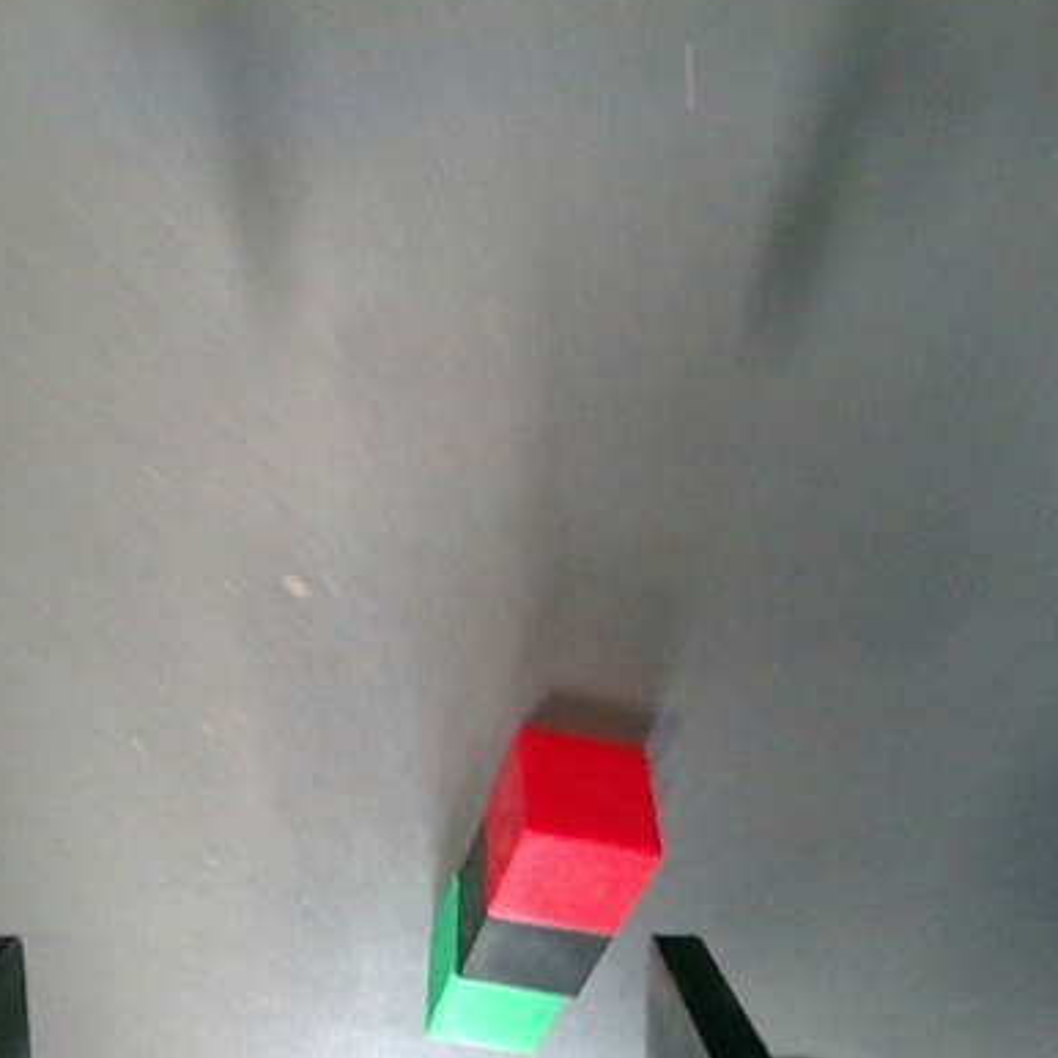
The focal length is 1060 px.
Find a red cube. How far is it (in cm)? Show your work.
Location: (576, 851)
Edge pixels: (558, 928), (591, 739)
Apparent size = sqrt((591 - 558)^2 + (928 - 739)^2) = 192 px
Real size: about 4.8 cm
Depth = focal length * real size / apparent size = 1060 * 4.8 / 192 = 26.5 cm
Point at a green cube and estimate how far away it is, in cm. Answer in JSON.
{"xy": [483, 1015], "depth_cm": 30.0}
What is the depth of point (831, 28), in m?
0.168
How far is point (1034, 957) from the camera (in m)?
0.329
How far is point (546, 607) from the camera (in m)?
0.252
